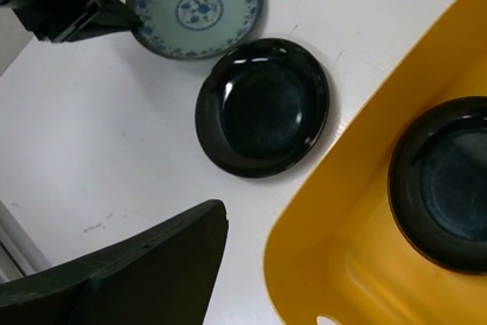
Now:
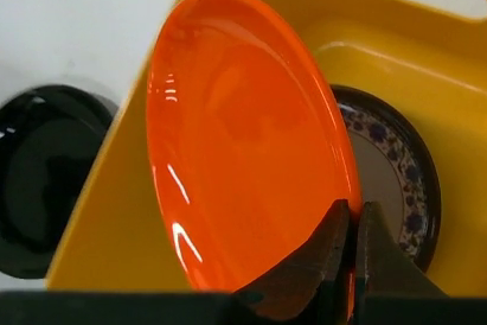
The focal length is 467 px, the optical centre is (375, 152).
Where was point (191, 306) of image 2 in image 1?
on the gripper
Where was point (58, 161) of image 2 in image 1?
[277, 98]
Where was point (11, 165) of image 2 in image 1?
[240, 91]
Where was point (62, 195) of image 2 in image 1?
[274, 123]
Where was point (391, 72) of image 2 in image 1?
out of view
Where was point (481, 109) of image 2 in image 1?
out of view
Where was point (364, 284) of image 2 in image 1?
on the gripper
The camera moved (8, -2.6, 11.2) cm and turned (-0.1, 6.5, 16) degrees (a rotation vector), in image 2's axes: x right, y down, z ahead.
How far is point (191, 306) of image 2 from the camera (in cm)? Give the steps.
Same point in image 1: it moves with the camera, so can't triangulate
Depth by eye: about 3.3 cm
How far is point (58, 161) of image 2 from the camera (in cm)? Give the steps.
Same point in image 1: (277, 98)
Lens distortion: small
Without the rotation = (277, 98) rotated by (0.1, -6.5, -16) degrees = (209, 133)
Disparity in x = 209 - 58 = 151 px
Pixels from centre = 209 - 375 = -166 px
Depth = (focal length * move right - pixels from centre * move ahead) / disparity = (467 * 8 - (-166) * 11.2) / 151 = (3736 - (-1859.2)) / 151 = 5595.2 / 151 = 37.1 cm
